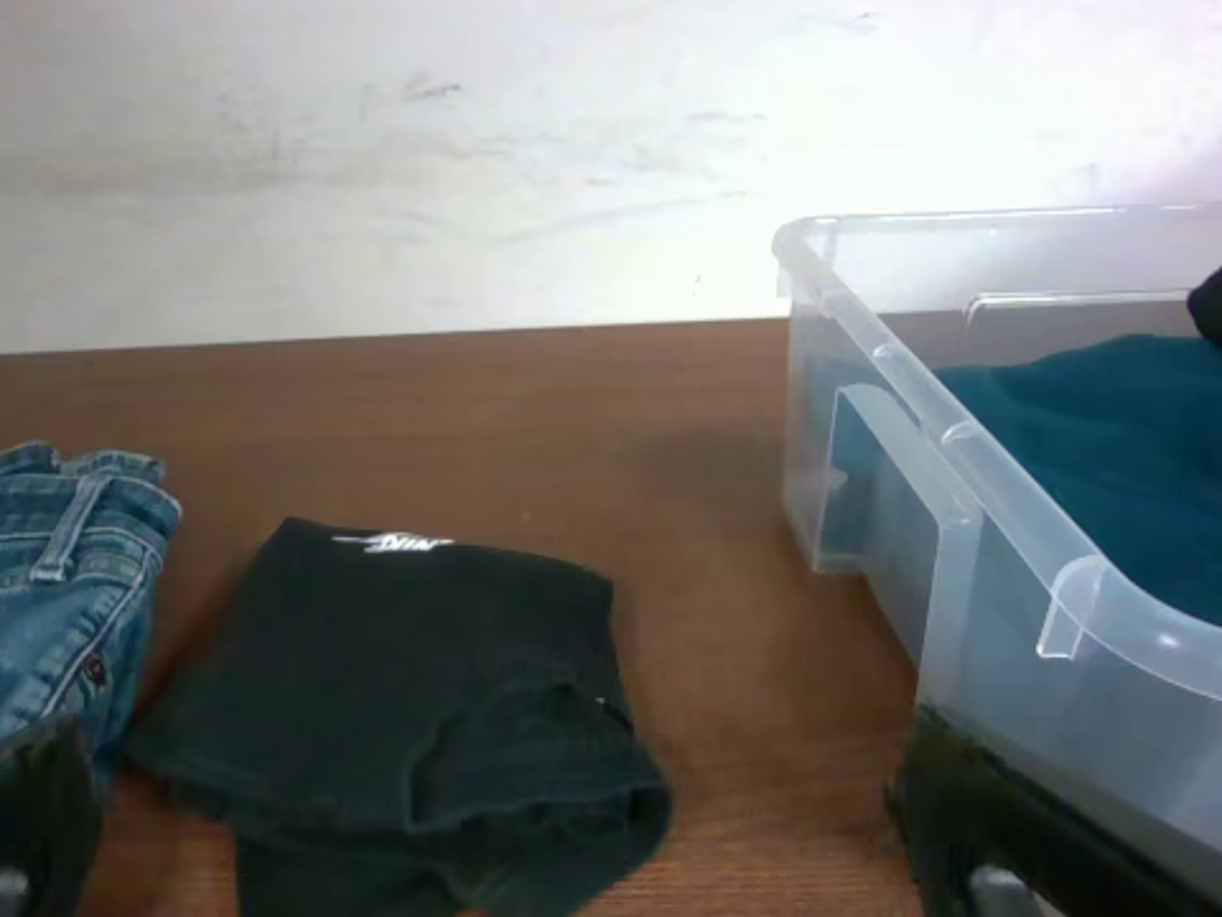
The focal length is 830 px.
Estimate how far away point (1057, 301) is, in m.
0.39
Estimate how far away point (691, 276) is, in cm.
60.9
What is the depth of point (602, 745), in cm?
26.8
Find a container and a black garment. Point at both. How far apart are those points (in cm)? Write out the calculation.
Container: pixel (1159, 701), depth ≈ 16.6 cm
Black garment: pixel (390, 727), depth ≈ 27.1 cm
Offset in the image plane ≈ 17.5 cm
Depth offset = 27.1 - 16.6 = 10.5 cm
Total distance = √(offset in the image plane² + depth offset²) = √(17.5² + 10.5²) = 20.4 cm
